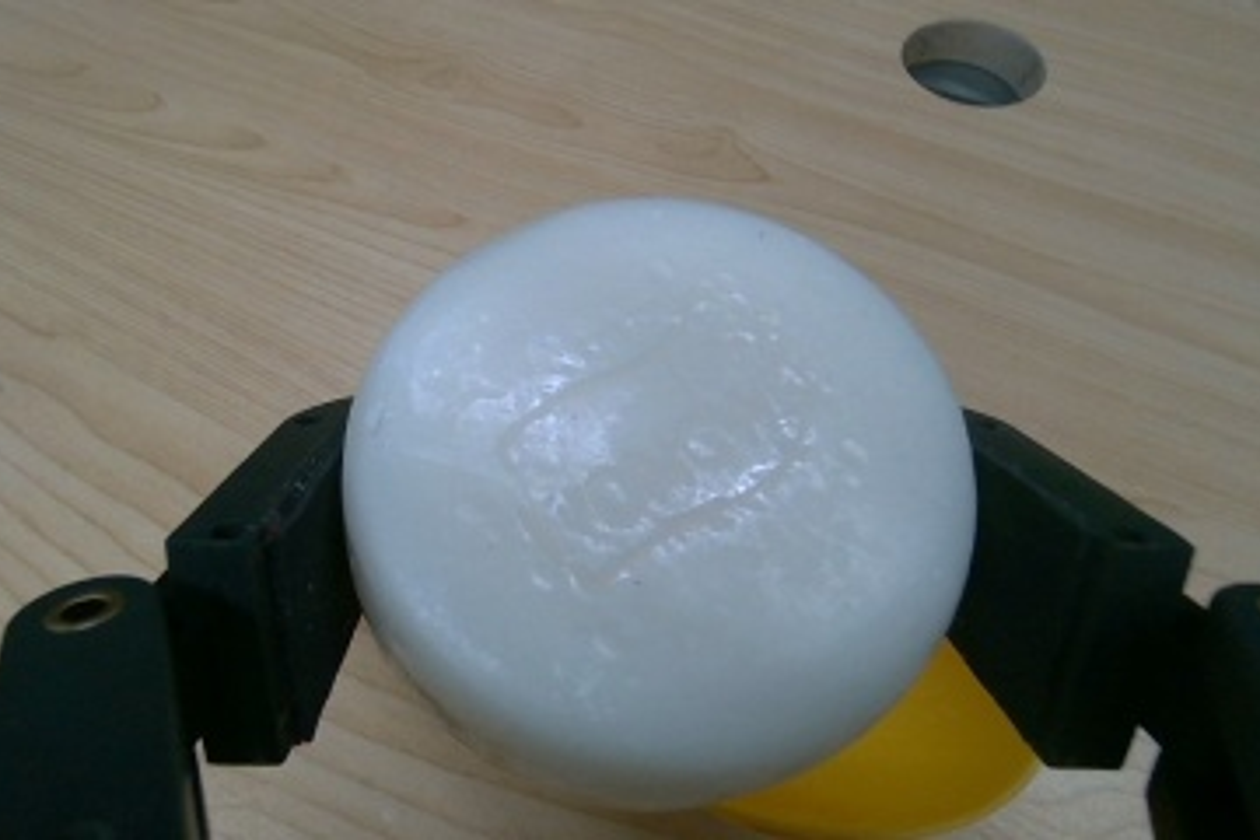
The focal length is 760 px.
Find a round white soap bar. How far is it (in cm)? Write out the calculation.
Pixel: (659, 477)
Edges: (440, 280), (875, 716)
Apparent span = √((875 - 440)² + (716 - 280)²) = 616 px
Actual span ≈ 6.2 cm
Depth = focal length · actual span / apparent span = 760 · 6.2 / 616 = 7.6 cm
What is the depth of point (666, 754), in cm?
6.5
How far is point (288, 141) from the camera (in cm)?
26.6
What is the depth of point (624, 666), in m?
0.066
